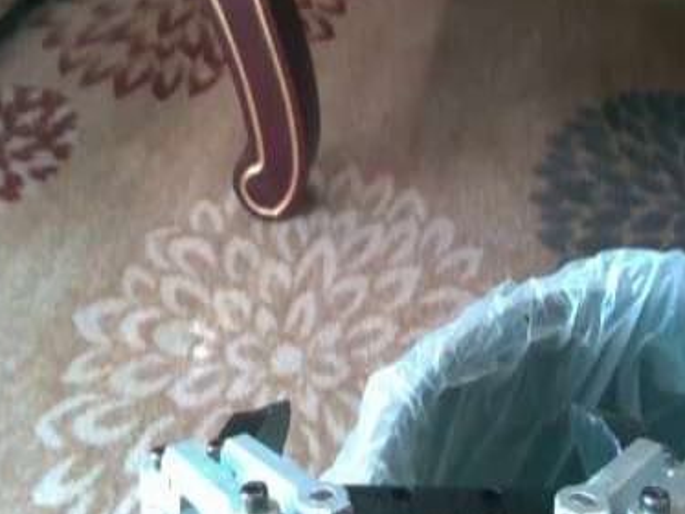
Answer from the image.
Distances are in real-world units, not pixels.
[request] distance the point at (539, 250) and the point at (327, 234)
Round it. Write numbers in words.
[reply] Twenty-six centimetres.
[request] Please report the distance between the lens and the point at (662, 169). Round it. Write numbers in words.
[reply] Seventy-three centimetres.
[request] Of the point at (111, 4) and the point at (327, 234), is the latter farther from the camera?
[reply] No.
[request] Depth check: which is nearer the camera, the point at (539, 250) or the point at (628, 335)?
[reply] The point at (628, 335).
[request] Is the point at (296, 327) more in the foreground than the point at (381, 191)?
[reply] Yes.
